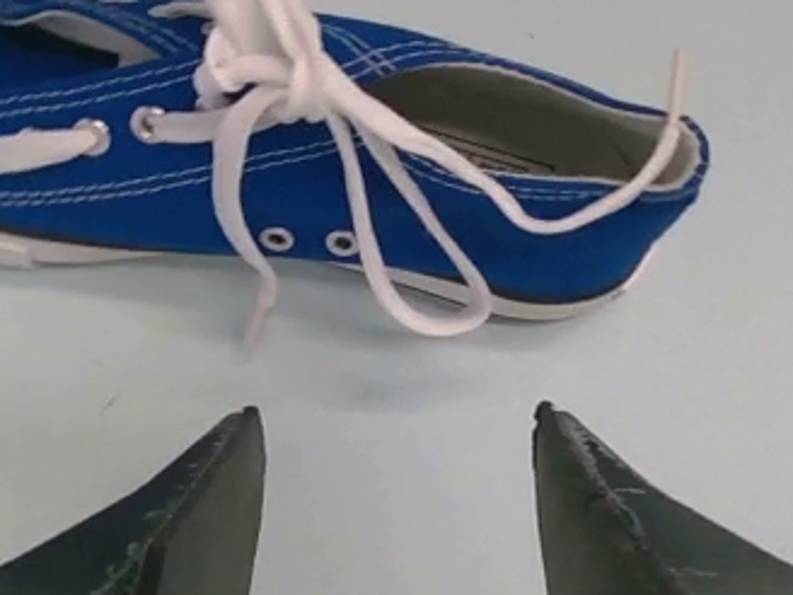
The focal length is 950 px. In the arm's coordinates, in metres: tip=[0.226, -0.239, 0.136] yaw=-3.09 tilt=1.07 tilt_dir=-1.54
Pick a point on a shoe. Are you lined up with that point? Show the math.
Shoe: at (15, 107)
Spot straight below the gripper: (387, 468)
Offset right in the picture: about -0.093 m
Offset up in the picture: about 0.087 m
Picture right, in the arm's axes = (cos(yaw), sin(yaw)) = (cos(-3.09), sin(-3.09)) = (-0.999, -0.052)
Picture up, in the arm's axes = (-sin(yaw), cos(yaw)) = (0.052, -0.999)
Move = offset right * picture right + offset up * picture up = -0.093 * (-0.999, -0.052) + 0.087 * (0.052, -0.999) = (0.097, -0.082) m
New position = tip + move = (0.226, -0.239) + (0.097, -0.082) = (0.323, -0.321) m
Length of the move = sqrt(0.097^2 + (-0.082)^2) = 0.127 m
Lined up (within 0.02 m)? 0.127 >= 0.02, so no
